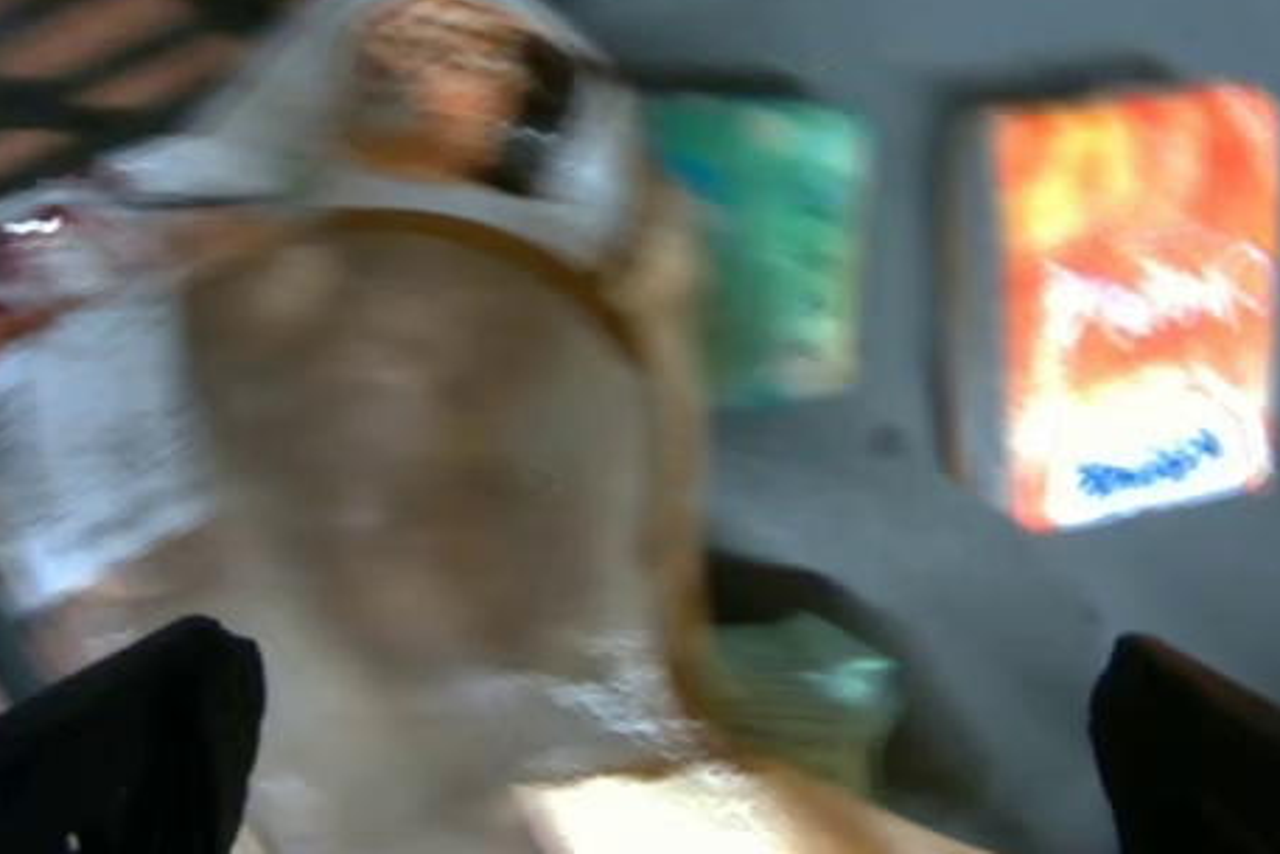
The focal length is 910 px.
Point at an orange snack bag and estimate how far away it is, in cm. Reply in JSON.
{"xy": [1141, 177], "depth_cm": 15.6}
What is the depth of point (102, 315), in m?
0.137
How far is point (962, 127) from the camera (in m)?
0.180
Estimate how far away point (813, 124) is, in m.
0.156
